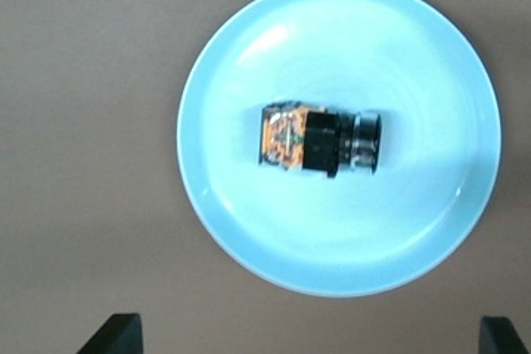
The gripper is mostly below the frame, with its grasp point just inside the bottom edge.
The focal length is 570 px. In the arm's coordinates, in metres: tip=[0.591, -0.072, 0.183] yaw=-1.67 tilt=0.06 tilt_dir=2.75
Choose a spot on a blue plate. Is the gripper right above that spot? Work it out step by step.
Blue plate: at (353, 44)
Going straight down, the gripper lands at: (335, 191)
Error right in the image ≈ 0.012 m
Error up in the image ≈ 0.088 m
Image right, in the arm's axes = (cos(yaw), sin(yaw)) = (cos(-1.67), sin(-1.67)) = (-0.099, -0.995)
Image up, in the arm's axes = (-sin(yaw), cos(yaw)) = (0.995, -0.099)
Move = error right × image right + error up × image up = 0.012 × (-0.099, -0.995) + 0.088 × (0.995, -0.099) = (0.086, -0.021) m
Target = tip + move = (0.591, -0.072) + (0.086, -0.021) = (0.677, -0.093) m
Length of the move = √(0.086² + (-0.021)²) = 0.089 m
Lined up (within 0.02 m)? 0.089 ≥ 0.02, so no
